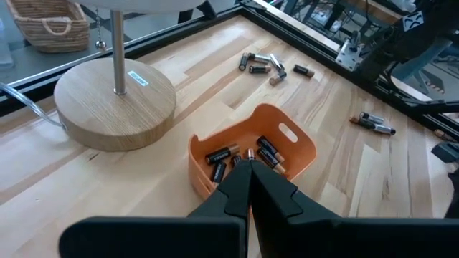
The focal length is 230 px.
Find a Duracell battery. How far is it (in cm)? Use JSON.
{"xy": [220, 154], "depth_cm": 29.8}
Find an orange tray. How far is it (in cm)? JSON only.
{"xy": [267, 118], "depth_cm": 33.6}
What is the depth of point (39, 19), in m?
1.289
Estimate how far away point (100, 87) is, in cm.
28.5
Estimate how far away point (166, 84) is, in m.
0.323
